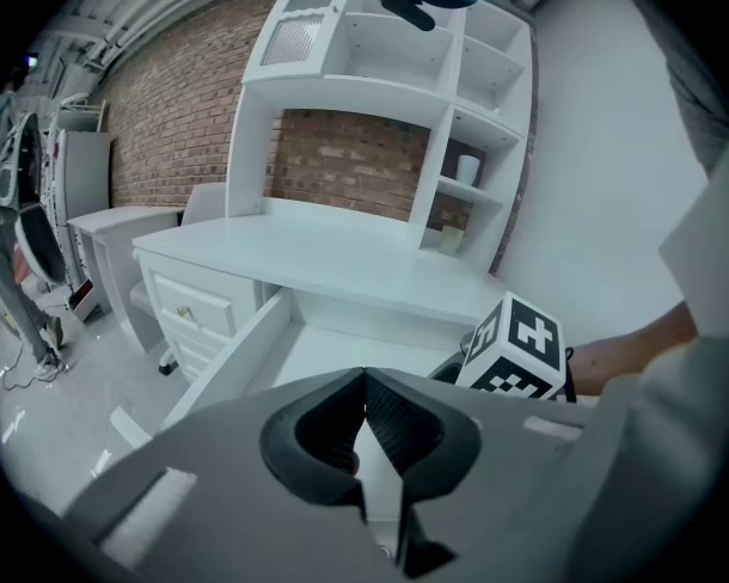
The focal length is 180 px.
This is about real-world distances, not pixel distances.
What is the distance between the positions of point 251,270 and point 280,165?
2.588 ft

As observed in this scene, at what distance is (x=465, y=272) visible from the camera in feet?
1.552

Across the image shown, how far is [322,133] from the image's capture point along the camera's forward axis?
0.649m

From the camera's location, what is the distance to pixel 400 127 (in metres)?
0.622

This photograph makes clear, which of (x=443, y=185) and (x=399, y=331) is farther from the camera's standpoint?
(x=443, y=185)

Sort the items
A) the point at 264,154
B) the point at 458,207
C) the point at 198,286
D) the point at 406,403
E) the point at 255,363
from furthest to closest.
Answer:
the point at 458,207 > the point at 264,154 > the point at 198,286 > the point at 255,363 > the point at 406,403

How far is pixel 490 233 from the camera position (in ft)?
1.821

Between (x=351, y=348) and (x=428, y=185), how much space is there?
0.526m

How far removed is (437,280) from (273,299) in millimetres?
323

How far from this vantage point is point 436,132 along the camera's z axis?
0.473 meters

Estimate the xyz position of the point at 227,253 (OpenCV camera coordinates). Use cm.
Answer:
(-25.0, -6.6, 28.0)

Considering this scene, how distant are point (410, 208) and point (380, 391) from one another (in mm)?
862

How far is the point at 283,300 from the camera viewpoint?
30.4 cm

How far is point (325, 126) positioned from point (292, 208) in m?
0.424

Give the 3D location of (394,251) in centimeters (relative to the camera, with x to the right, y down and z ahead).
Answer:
(8.8, -11.6, 50.8)

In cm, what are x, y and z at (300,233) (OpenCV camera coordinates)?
(-18.7, -16.8, 49.3)

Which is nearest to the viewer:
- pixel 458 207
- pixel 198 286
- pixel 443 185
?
pixel 198 286

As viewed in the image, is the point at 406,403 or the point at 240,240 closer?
the point at 406,403

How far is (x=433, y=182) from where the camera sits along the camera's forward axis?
0.472 m

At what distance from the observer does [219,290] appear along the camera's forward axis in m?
0.273

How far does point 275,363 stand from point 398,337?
9.31 inches

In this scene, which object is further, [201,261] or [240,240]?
[240,240]

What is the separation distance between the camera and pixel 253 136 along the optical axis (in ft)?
1.663
